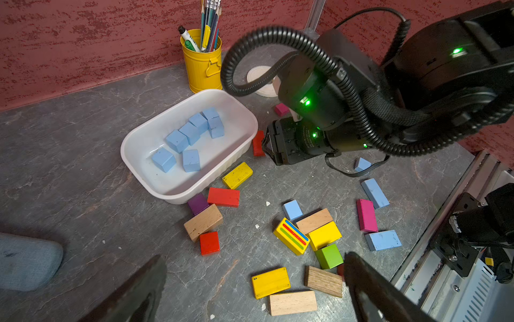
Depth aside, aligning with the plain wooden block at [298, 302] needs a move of seven centimetres to the right and twenty-three centimetres down.
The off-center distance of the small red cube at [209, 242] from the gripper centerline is seven centimetres to the left.
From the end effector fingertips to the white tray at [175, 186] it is thirty-one centimetres.
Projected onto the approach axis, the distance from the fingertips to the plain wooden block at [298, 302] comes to ten centimetres.
